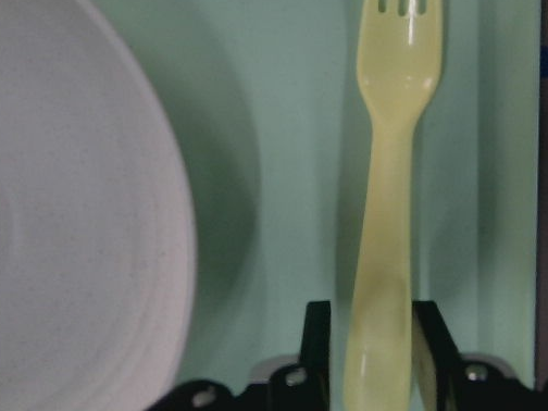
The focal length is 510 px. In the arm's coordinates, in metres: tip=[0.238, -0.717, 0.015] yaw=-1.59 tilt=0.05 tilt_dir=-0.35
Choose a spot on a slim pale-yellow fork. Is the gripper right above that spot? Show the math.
Slim pale-yellow fork: at (400, 44)
Spot straight below the gripper: (371, 333)
Error right in the image ~ 0.010 m
Error up in the image ~ 0.090 m
Image right, in the arm's axes = (cos(yaw), sin(yaw)) = (cos(-1.59), sin(-1.59)) = (-0.019, -1.000)
Image up, in the arm's axes = (-sin(yaw), cos(yaw)) = (1.000, -0.019)
Move = error right * image right + error up * image up = 0.010 * (-0.019, -1.000) + 0.090 * (1.000, -0.019) = (0.090, -0.012) m
Target = tip + move = (0.238, -0.717) + (0.090, -0.012) = (0.328, -0.729) m
Length of the move = sqrt(0.090**2 + (-0.012)**2) = 0.091 m
Lined up (within 0.02 m)? 0.091 >= 0.02, so no
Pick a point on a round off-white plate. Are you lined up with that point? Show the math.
Round off-white plate: at (88, 223)
Spot straight below the gripper: (371, 333)
Error right in the image ~ -0.088 m
Error up in the image ~ 0.038 m
Image right, in the arm's axes = (cos(yaw), sin(yaw)) = (cos(-1.59), sin(-1.59)) = (-0.019, -1.000)
Image up, in the arm's axes = (-sin(yaw), cos(yaw)) = (1.000, -0.019)
Move = error right * image right + error up * image up = -0.088 * (-0.019, -1.000) + 0.038 * (1.000, -0.019) = (0.040, 0.087) m
Target = tip + move = (0.238, -0.717) + (0.040, 0.087) = (0.278, -0.630) m
Length of the move = sqrt(0.040**2 + 0.087**2) = 0.096 m
Lined up (within 0.02 m)? 0.096 >= 0.02, so no
